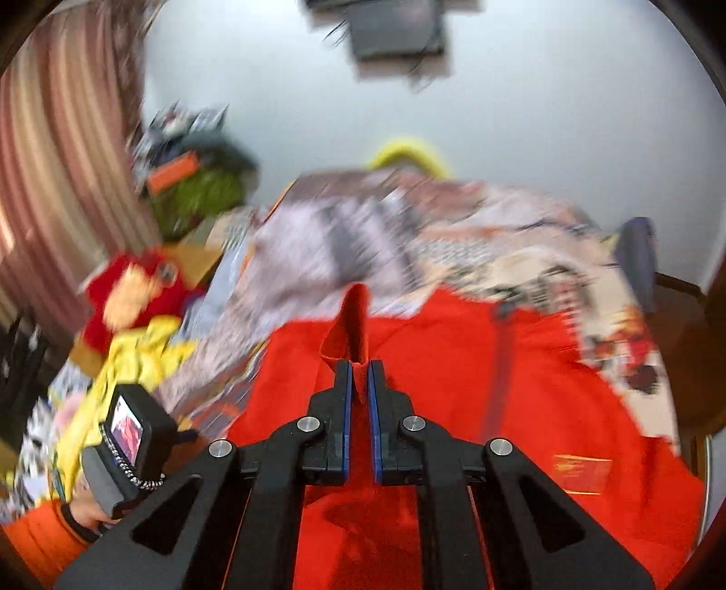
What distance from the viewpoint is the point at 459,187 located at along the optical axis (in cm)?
56.4

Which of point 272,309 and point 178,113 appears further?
point 178,113

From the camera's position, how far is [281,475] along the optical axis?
57 millimetres

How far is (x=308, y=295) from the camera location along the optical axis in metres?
0.492

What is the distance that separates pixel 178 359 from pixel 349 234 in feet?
1.224

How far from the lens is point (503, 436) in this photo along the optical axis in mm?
210

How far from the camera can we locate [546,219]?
0.457m

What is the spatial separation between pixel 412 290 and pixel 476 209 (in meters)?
0.248

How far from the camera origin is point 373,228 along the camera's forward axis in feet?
1.643

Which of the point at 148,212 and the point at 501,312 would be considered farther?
the point at 148,212

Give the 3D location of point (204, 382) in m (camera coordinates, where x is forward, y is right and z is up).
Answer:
(0.381, -0.236, -0.131)

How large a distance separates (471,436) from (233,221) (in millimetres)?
1059

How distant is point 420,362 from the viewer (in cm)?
29.6

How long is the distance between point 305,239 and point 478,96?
1022mm

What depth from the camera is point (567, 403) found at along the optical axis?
0.216 metres

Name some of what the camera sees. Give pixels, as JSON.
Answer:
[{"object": "orange sleeve", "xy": [36, 540]}]

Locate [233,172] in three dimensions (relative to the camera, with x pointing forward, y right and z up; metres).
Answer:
(1.384, -0.701, 0.735)

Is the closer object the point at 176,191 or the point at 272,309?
the point at 272,309
